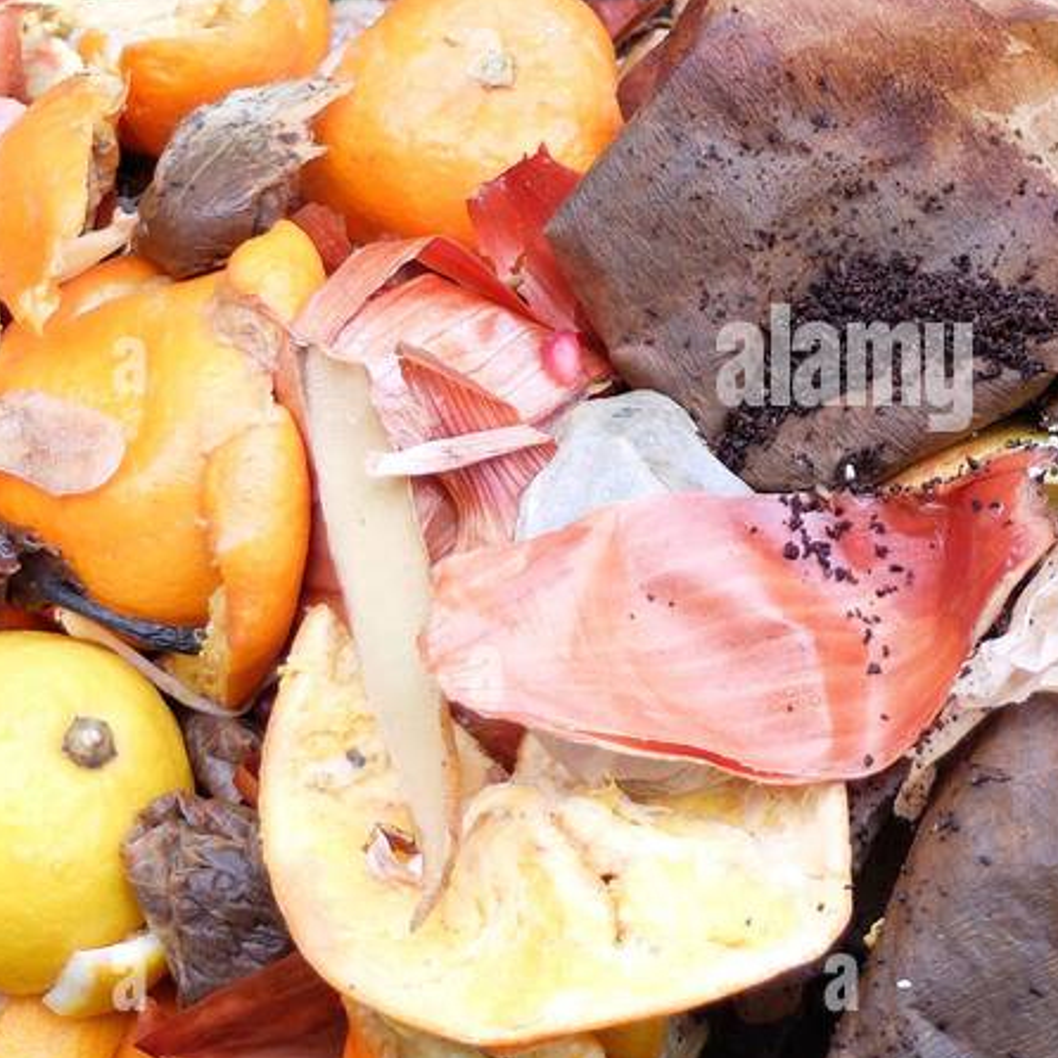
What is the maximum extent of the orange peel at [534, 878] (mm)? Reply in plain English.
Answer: The longest side of the orange peel at [534, 878] is approximately 97 mm.
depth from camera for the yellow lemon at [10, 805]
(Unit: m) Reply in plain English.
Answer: The camera sees the yellow lemon at [10, 805] at a depth of 0.569 m.
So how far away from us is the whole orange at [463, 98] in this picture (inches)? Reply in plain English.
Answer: Seen from the camera, the whole orange at [463, 98] lies at a depth of 25.2 in.
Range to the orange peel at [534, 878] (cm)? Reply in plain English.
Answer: The orange peel at [534, 878] is at a depth of 54.2 cm.
